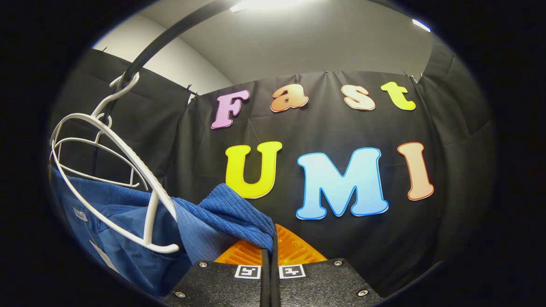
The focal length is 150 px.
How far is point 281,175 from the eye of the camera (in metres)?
0.65

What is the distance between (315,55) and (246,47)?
1.05 meters

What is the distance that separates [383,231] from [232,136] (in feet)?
3.11

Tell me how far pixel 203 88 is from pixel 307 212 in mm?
2088

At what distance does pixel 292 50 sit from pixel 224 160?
208.9 cm

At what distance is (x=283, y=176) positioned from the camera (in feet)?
2.10

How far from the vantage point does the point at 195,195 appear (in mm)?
755

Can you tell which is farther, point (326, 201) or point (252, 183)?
point (252, 183)

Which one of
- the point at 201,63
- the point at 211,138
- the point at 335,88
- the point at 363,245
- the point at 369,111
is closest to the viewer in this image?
the point at 363,245

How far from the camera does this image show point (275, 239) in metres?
0.11

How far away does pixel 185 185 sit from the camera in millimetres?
786

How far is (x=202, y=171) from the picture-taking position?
816mm

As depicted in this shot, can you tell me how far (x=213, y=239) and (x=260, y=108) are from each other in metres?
0.89

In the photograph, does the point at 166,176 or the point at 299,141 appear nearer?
the point at 299,141

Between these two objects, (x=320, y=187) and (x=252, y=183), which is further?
(x=252, y=183)

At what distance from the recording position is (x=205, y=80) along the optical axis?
177.8 cm

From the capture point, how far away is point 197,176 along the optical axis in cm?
80.7

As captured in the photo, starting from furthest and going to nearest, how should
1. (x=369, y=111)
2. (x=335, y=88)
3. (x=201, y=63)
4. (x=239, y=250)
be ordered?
(x=201, y=63) > (x=335, y=88) > (x=369, y=111) > (x=239, y=250)

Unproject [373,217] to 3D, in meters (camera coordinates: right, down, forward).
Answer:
(0.375, 0.265, 0.408)

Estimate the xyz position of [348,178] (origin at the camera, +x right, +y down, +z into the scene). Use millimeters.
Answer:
(289, 108, 510)

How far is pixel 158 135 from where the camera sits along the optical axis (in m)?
0.86

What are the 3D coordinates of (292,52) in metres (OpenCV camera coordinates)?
(0.299, -1.739, 1.745)

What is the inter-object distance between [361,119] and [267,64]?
213.8 centimetres
